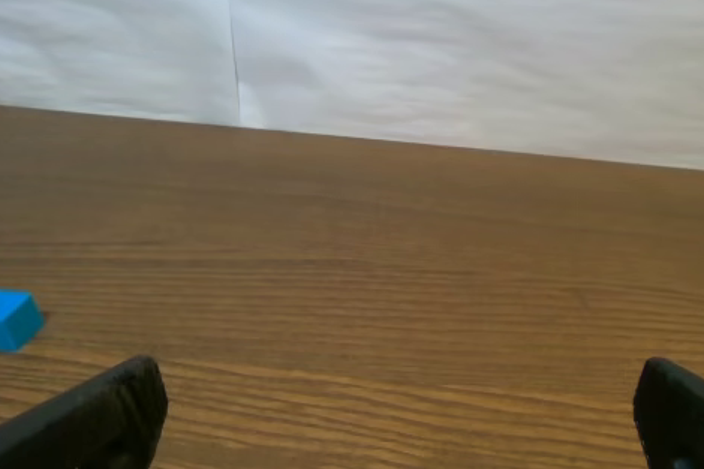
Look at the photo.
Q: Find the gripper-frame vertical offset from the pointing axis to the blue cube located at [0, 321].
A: Move the gripper 116 millimetres down.
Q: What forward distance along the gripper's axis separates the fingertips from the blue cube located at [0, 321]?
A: About 156 millimetres along the axis.
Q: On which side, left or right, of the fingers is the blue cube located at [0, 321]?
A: Left, no doubt.
